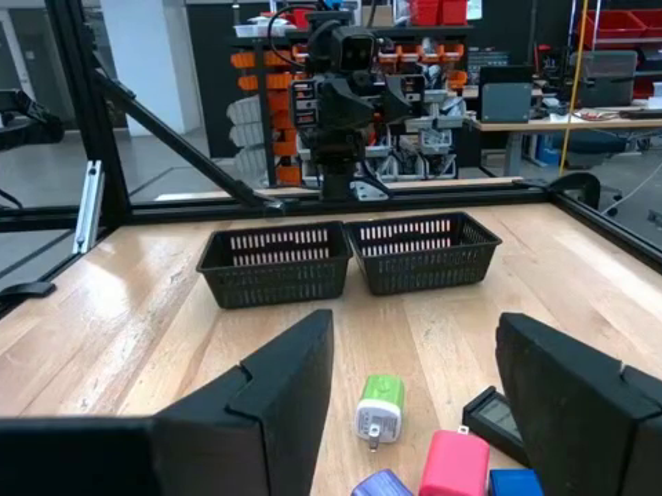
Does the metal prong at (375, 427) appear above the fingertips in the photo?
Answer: no
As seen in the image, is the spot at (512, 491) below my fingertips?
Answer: yes
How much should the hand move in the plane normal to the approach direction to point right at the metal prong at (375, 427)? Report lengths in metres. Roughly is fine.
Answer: left 0.01 m, then down 0.15 m
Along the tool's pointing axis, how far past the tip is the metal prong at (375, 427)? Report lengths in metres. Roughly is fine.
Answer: about 0.12 m
